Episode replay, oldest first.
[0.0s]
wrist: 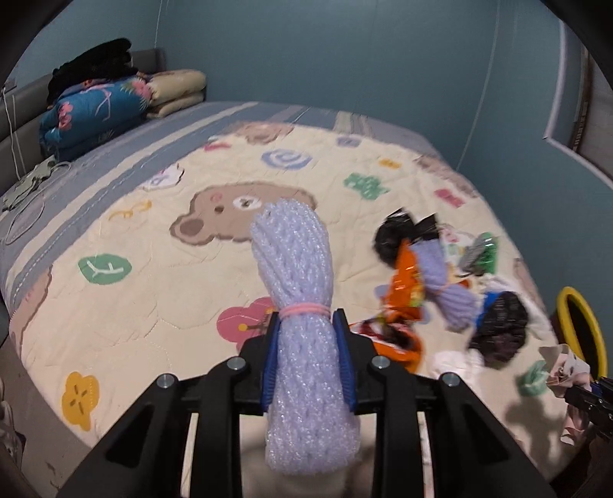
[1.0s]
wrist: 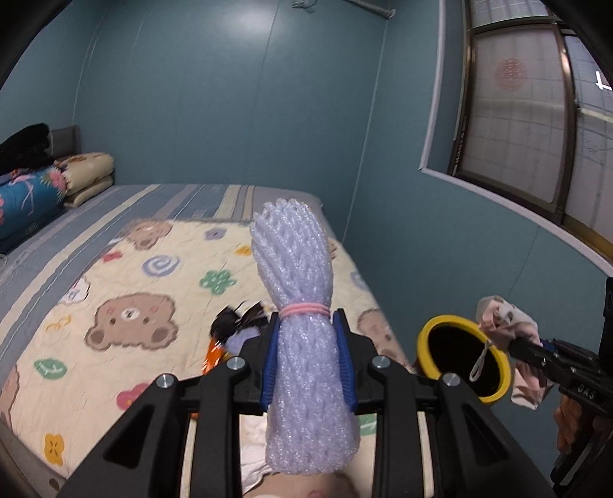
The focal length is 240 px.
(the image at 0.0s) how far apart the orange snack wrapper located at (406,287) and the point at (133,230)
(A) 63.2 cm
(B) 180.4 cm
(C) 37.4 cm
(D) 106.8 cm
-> (C)
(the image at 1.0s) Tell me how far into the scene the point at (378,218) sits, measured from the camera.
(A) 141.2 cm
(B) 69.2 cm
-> (A)
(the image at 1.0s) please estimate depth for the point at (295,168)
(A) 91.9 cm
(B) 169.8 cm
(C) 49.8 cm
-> (B)
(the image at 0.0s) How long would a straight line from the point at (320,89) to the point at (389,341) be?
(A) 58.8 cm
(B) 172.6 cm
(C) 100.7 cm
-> (B)
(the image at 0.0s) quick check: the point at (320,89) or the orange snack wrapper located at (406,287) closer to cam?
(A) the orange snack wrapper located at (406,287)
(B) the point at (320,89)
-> (A)
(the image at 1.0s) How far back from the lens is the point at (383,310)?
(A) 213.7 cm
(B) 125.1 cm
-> (B)
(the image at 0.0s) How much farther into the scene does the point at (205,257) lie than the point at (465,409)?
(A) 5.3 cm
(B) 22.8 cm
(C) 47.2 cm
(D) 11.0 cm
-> (B)
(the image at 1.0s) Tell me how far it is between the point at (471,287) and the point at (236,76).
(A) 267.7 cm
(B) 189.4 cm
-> (B)
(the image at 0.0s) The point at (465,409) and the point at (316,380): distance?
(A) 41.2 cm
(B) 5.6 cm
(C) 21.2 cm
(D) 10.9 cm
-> (B)
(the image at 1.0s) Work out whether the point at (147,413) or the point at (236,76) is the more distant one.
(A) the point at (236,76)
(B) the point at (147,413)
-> (A)
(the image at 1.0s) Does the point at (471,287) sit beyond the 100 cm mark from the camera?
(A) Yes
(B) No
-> (B)
